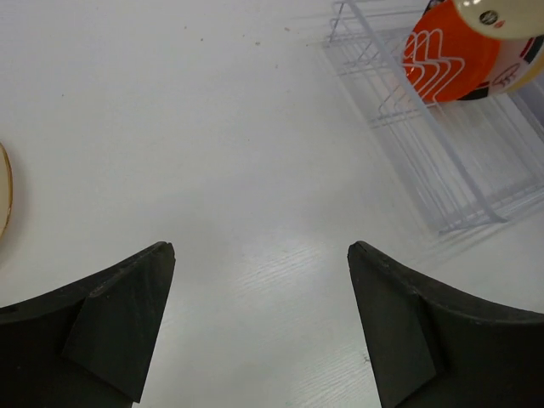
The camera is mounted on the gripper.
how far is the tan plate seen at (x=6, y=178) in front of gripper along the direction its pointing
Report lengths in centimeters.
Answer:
Roughly 15.6 cm
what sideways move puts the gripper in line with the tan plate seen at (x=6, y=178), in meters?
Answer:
Left by 0.268 m
